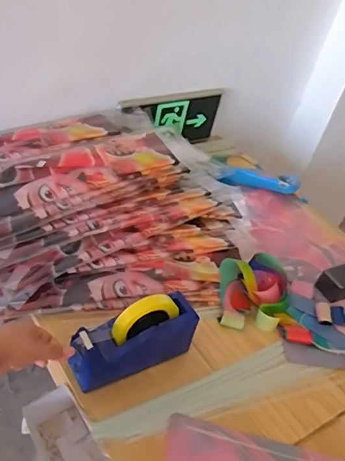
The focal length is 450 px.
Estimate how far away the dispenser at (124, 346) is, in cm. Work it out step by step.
Opposite edges: (69, 367), (197, 313)
Actual span: about 22.1 cm
Span in the image = sqrt((197 - 69)^2 + (367 - 313)^2) = 139 px
Depth = focal length * actual span / span in the image = 450 * 22.1 / 139 = 71.5 cm
